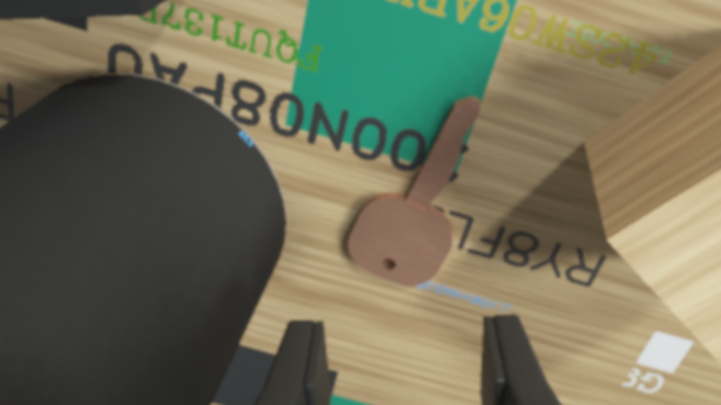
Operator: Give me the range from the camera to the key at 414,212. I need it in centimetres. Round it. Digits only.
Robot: 18
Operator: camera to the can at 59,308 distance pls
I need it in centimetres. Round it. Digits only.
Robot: 11
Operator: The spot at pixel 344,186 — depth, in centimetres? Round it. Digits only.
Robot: 18
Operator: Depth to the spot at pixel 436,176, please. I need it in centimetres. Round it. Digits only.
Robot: 17
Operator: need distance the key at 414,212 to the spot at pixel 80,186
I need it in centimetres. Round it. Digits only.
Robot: 8
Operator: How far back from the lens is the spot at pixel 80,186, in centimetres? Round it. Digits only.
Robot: 13
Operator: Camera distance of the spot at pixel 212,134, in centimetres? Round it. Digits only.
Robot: 16
